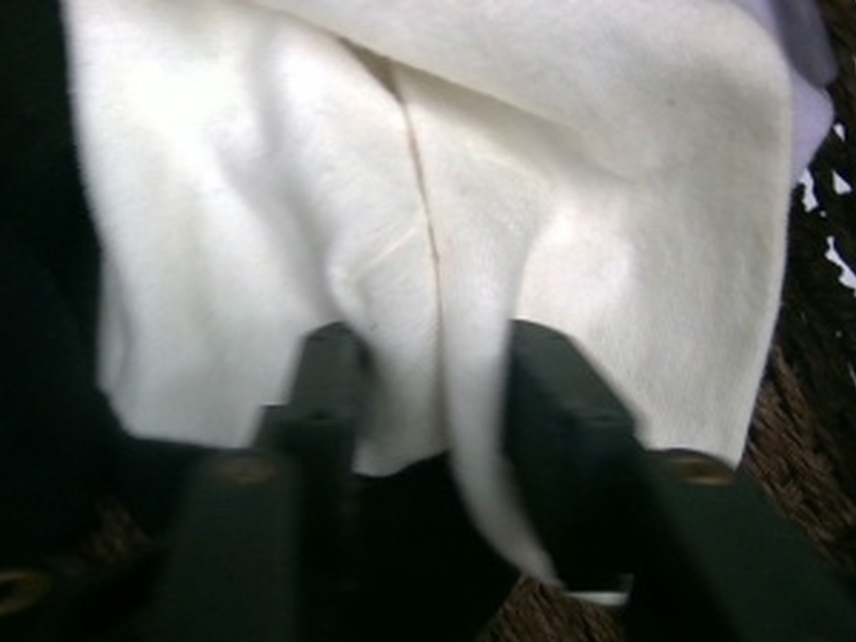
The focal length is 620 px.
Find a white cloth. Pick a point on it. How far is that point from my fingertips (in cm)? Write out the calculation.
Where the fingertips would meet: pixel (433, 378), depth ~ 11.2 cm
White cloth: pixel (423, 169), depth ~ 10.1 cm
Ahead = object depth - fingertip depth = 10.1 - 11.2 = -1.1 cm
Right of the fingertips ~ -0.2 cm
Down from the fingertips ~ -3.5 cm
Total distance = sqrt(ahead**2 + right**2 + down**2) = sqrt((-1.1)**2 + (-0.2)**2 + (-3.5)**2) = 3.7 cm
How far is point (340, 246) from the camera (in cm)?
9.9
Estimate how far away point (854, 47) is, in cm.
13.1
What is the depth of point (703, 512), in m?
0.063
